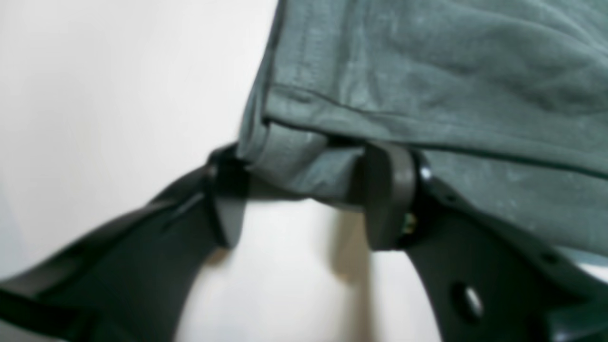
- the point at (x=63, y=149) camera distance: 0.11 metres
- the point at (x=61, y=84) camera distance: 0.11 metres
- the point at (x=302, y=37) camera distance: 0.11 metres
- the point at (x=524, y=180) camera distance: 0.13 metres
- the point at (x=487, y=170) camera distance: 0.13 metres
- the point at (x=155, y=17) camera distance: 0.12 metres
